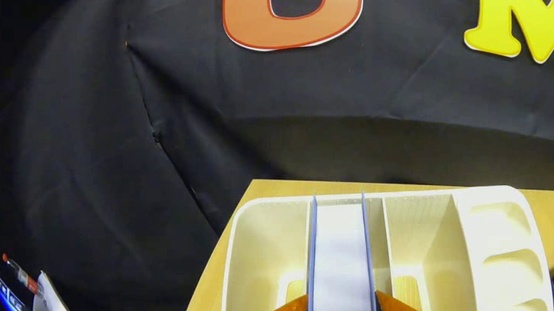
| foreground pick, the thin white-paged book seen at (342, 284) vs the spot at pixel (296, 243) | the thin white-paged book seen at (342, 284) |
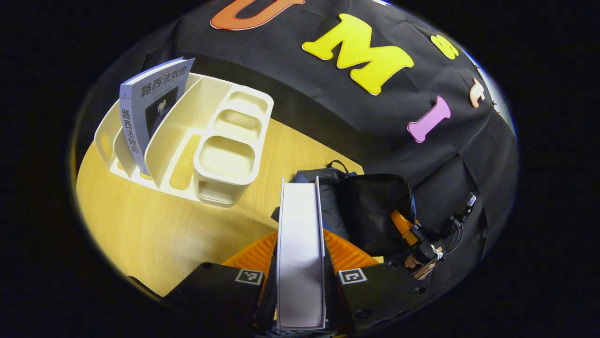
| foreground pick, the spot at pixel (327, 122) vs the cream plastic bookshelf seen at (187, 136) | the cream plastic bookshelf seen at (187, 136) |
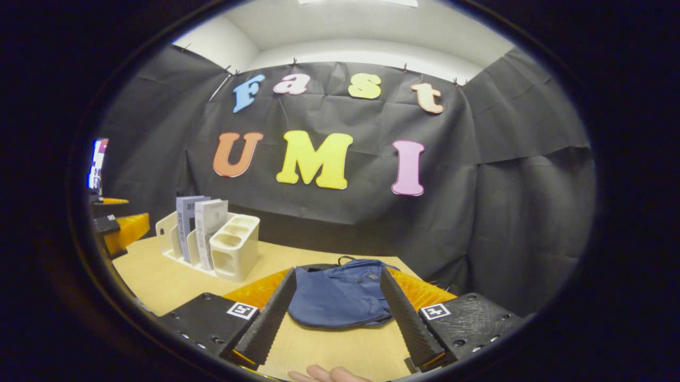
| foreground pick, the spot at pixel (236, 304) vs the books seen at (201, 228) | the spot at pixel (236, 304) |
